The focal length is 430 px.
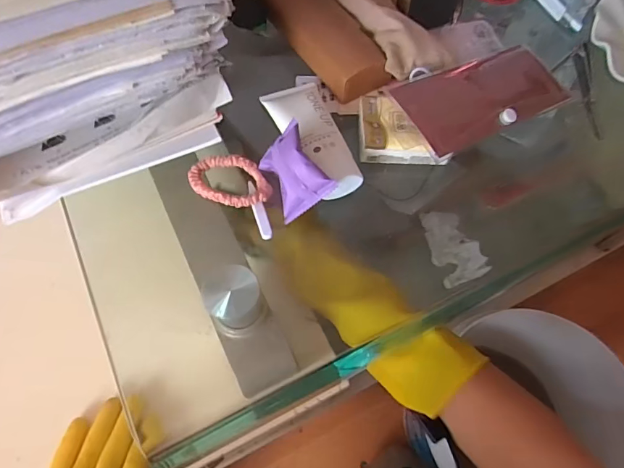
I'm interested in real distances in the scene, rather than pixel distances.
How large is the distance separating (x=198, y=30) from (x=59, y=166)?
0.142 metres

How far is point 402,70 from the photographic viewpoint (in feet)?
1.245

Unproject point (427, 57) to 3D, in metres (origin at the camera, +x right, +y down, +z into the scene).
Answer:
(0.104, -0.159, 0.385)

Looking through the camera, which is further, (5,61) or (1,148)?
(1,148)

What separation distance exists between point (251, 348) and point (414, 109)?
0.239 metres

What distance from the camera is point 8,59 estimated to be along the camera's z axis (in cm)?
22.1

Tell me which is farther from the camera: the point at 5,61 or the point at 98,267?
the point at 98,267

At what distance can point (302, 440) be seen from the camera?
724 mm

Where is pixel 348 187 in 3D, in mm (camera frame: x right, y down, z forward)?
(29, -37, 335)

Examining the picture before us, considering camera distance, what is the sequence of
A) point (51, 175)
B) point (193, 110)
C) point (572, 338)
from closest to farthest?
point (51, 175)
point (193, 110)
point (572, 338)

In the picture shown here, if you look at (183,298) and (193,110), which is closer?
(193,110)

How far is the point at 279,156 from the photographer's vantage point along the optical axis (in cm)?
32.3

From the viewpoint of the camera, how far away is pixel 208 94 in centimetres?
33.6

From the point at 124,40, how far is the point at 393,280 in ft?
1.737

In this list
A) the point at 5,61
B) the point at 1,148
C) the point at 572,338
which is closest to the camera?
the point at 5,61

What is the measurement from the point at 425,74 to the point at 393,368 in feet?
0.842

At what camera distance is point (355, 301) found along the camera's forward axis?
415 mm

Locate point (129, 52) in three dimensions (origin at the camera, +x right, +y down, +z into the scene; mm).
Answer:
(-105, -104, 244)

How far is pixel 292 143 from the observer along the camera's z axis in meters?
0.316

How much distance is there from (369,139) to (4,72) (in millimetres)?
240

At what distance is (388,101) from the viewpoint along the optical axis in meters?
0.354

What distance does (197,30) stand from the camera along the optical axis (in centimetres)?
25.3

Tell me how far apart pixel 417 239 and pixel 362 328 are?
28.0 cm
